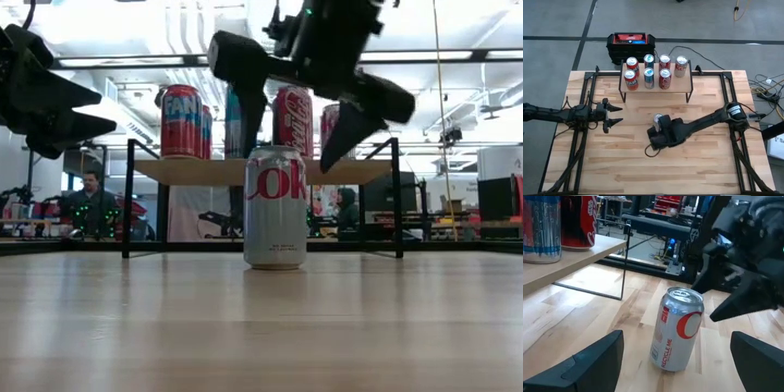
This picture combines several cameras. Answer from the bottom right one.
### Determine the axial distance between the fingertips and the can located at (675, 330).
15.6 centimeters.

